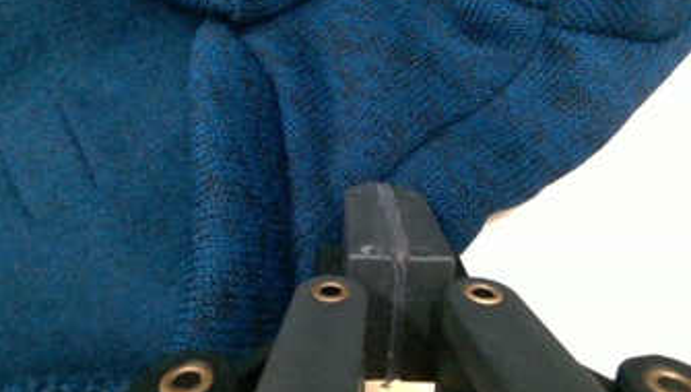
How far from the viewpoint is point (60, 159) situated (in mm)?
109

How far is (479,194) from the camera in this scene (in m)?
0.10

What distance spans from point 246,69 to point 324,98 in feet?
0.07

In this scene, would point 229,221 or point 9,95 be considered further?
point 9,95

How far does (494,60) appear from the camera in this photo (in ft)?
0.40

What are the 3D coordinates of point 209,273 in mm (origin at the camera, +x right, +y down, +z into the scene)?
(-28, 16, 92)

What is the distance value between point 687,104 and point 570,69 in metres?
0.04

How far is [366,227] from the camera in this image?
0.276 feet

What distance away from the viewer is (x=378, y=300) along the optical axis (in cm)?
7.8

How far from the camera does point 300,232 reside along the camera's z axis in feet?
0.34

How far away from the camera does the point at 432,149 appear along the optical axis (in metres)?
0.11

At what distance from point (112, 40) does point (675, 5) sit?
0.16 meters

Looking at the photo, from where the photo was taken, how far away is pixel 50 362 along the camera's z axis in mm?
89

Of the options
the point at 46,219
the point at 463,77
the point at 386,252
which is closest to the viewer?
the point at 386,252

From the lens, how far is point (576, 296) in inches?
4.78

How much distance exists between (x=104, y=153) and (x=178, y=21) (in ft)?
0.17

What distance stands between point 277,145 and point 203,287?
0.136 feet

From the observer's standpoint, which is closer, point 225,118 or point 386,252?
point 386,252

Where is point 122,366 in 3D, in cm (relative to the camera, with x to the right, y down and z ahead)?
(-4.5, 3.4, 9.0)

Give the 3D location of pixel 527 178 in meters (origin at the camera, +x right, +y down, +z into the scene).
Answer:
(0.043, -0.004, 0.107)

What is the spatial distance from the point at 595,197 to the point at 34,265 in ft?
0.44

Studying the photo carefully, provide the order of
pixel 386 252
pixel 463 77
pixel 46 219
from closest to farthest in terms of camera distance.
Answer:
pixel 386 252 < pixel 46 219 < pixel 463 77

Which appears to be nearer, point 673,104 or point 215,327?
point 215,327
